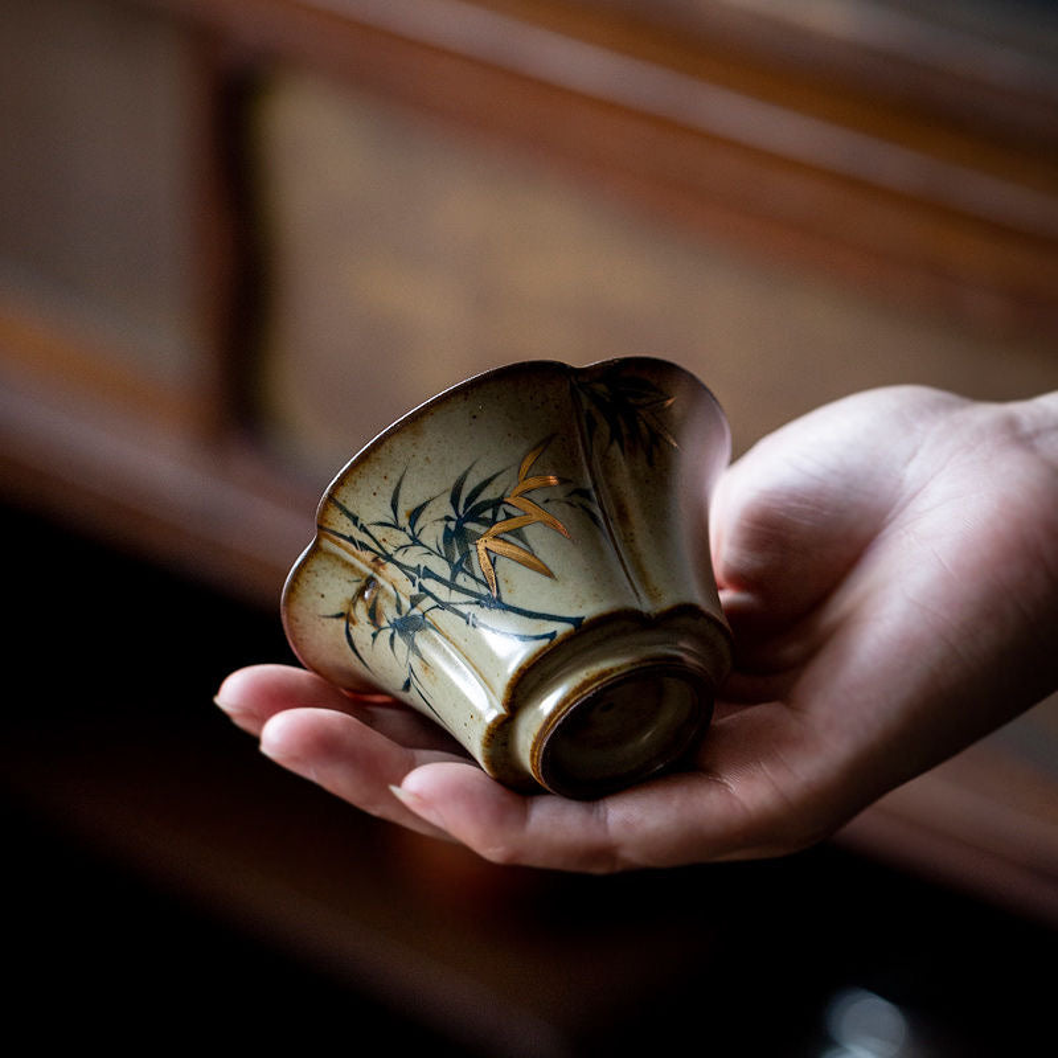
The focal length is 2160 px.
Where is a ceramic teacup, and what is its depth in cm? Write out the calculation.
Pixel: (532, 571)
Endpoints: (306, 663), (726, 460)
Span in pixels = sqrt((726 - 306)^2 + (663 - 460)^2) = 466 px
Actual span: about 7.7 cm
Distance = focal length * actual span / span in pixels = 2160 * 7.7 / 466 = 35.7 cm
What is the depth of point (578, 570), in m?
0.352
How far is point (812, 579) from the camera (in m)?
0.403
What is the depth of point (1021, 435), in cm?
40.7
